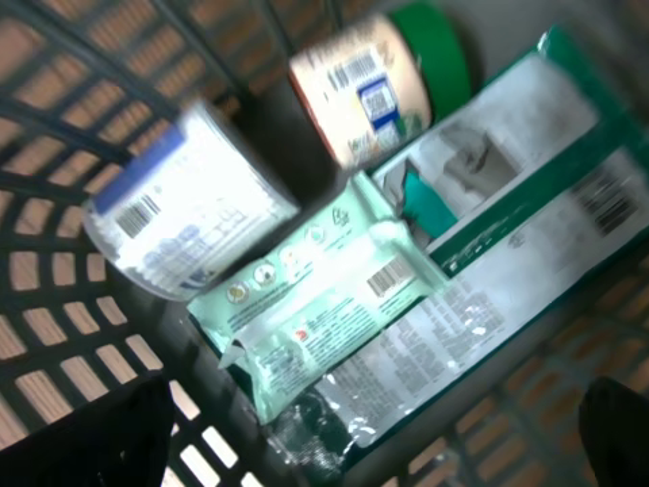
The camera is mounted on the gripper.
(1) If the arm slides the pale green packet located at (358, 291) to the right in the image, does that move it away from or toward the barcode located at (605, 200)?
Solution: Toward.
(2) Assuming grippers parked at each side edge of the image and the closer one picks things up, will the right gripper pick up the barcode?
Solution: Yes.
